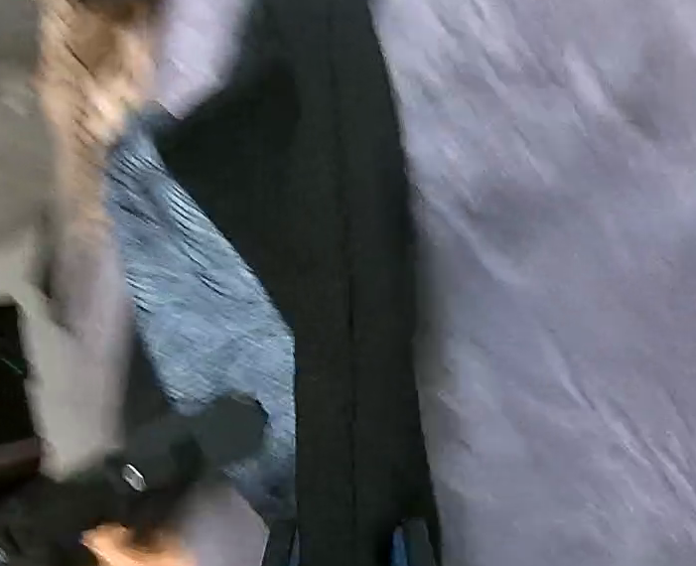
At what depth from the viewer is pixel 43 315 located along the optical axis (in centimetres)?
218.8

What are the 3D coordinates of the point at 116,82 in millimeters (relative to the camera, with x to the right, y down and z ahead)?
(-254, -231, 629)

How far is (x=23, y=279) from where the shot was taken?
2.243 m

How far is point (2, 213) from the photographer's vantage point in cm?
217.3

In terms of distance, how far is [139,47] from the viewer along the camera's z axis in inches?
23.62

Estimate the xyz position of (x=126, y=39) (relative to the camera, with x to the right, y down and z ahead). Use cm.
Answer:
(-23.9, -27.7, 61.0)

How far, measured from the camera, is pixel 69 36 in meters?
0.615

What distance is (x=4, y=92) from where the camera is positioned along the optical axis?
6.547 ft

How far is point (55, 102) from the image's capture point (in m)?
0.838

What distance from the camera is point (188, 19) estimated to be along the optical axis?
0.437m

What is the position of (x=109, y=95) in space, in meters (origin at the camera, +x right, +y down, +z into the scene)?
(-0.260, -0.216, 0.626)

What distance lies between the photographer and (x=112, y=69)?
2.080 feet
